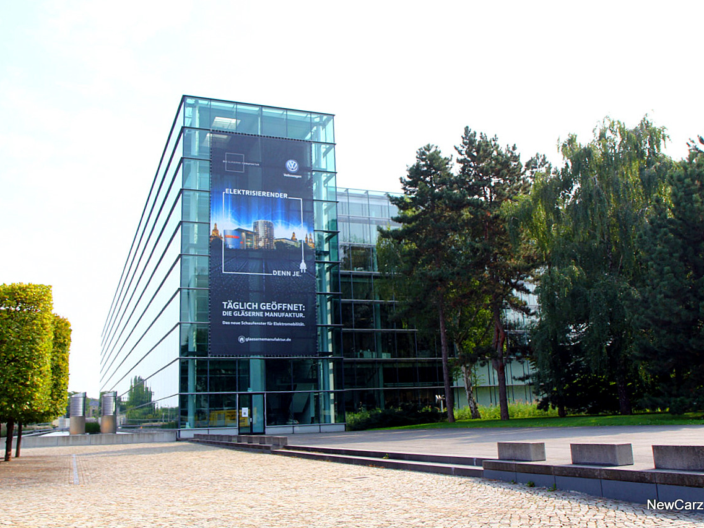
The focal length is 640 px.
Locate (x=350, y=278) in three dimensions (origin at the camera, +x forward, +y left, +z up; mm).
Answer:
(47033, 98, -1100)

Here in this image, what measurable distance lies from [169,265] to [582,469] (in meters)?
35.8

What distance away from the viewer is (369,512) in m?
8.62

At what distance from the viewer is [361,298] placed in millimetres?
46699

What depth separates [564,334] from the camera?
3231 centimetres

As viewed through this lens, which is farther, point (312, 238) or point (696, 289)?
point (312, 238)

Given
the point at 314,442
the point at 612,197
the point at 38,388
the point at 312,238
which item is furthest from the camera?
the point at 312,238

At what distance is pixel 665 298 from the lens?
83.7ft

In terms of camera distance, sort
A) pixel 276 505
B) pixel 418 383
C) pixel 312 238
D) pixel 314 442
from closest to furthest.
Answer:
pixel 276 505 < pixel 314 442 < pixel 312 238 < pixel 418 383

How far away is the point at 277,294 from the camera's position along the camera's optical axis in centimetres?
3624

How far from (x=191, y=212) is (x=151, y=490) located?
2696 centimetres

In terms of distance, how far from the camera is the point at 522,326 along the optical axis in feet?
162

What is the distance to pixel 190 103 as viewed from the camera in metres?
39.1

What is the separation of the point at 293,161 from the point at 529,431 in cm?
2223

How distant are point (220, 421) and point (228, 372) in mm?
2792

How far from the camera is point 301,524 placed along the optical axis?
314 inches

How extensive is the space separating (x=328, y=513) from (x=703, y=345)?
20.9 m

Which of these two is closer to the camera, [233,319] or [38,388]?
[38,388]

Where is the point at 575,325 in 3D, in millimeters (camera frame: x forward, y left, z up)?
(32412, -11355, -3115)

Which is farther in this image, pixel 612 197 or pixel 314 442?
pixel 612 197

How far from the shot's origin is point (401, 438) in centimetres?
2466

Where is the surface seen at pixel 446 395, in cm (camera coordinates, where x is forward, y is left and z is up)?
(3850, -569, -798)

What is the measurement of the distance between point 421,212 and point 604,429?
1822cm
